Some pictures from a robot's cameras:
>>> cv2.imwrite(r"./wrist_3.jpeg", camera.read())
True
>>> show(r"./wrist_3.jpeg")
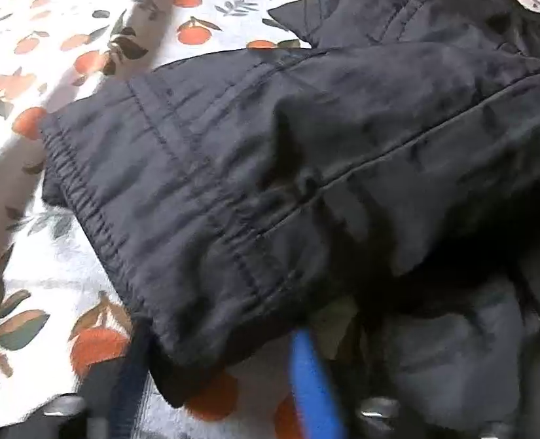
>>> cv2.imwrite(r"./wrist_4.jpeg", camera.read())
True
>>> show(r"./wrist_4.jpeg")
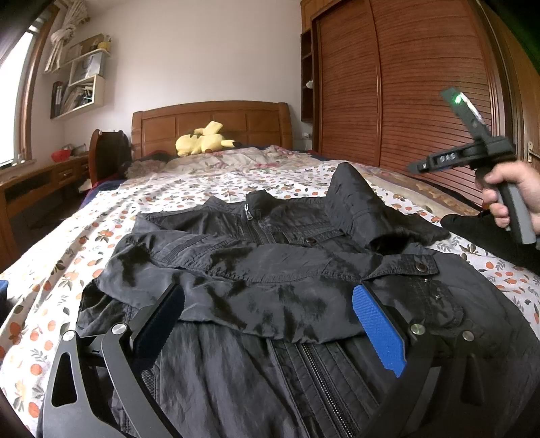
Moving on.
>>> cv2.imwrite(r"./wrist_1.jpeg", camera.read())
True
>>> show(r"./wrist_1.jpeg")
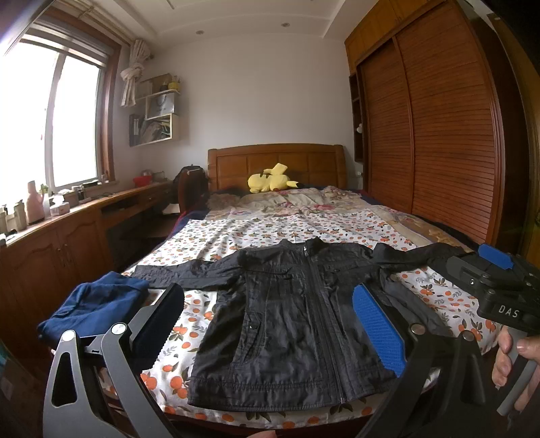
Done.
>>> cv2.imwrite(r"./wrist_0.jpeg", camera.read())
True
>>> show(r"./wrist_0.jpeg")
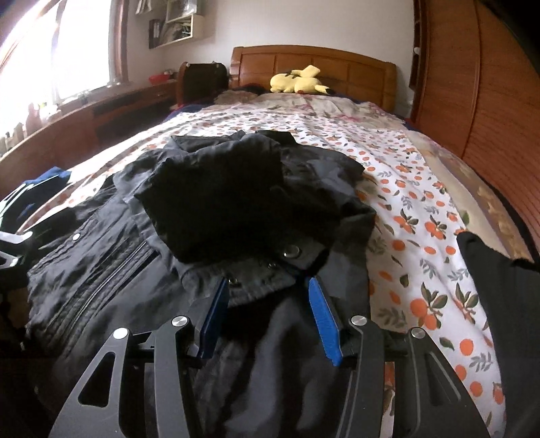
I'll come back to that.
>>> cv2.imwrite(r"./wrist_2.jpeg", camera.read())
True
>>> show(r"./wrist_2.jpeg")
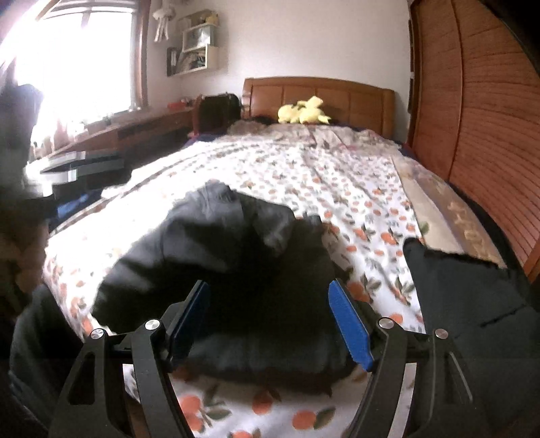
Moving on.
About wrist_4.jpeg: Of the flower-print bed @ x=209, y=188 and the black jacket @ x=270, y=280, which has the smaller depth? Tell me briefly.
The black jacket is in front.
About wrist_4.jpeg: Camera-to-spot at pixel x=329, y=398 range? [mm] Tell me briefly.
It's roughly 108 millimeters from the lens.
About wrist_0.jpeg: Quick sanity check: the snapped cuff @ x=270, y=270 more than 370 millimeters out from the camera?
No
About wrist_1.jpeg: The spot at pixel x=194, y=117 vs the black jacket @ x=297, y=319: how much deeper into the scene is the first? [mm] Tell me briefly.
1568 millimeters more distance.
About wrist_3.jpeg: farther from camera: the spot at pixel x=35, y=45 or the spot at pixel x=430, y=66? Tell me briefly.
the spot at pixel x=35, y=45
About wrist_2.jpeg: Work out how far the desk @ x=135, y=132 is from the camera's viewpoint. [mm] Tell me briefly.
Roughly 1235 millimeters.
